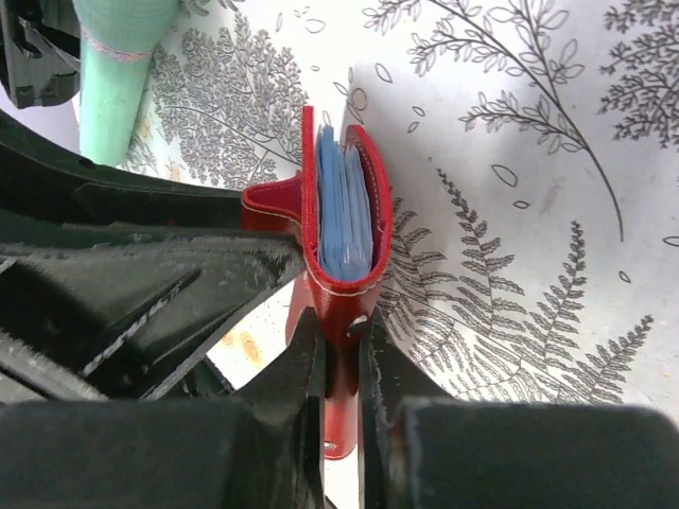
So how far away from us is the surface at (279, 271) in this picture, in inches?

I'd estimate 6.1 in.

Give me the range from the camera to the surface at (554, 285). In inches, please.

Roughly 4.9 in.

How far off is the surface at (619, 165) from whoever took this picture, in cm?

Looks like 10.3 cm.

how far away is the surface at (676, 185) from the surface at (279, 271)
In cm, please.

It comes to 11.1 cm.

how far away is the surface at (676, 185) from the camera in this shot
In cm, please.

Somewhere near 9.6 cm.

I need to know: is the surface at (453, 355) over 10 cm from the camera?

Yes.

